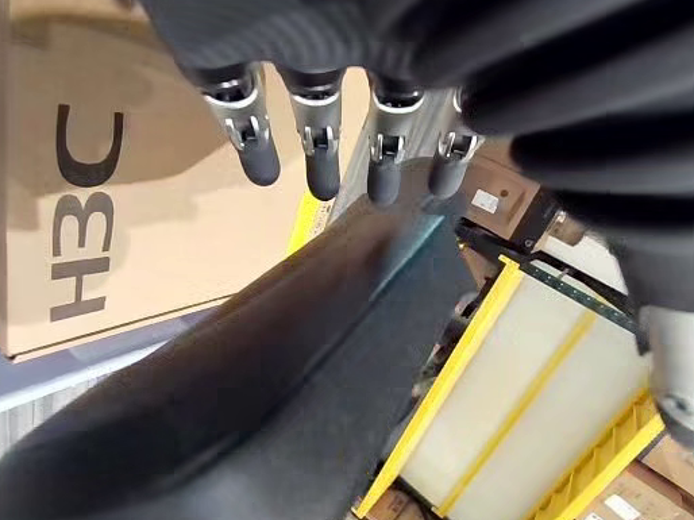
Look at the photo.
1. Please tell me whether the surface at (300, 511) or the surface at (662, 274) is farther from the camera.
The surface at (300, 511).
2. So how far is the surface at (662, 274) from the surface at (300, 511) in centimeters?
About 9.6 cm.
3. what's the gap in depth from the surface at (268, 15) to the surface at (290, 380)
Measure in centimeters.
About 3.5 cm.
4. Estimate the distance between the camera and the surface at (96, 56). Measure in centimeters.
About 23.5 cm.
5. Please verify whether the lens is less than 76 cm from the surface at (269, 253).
Yes.
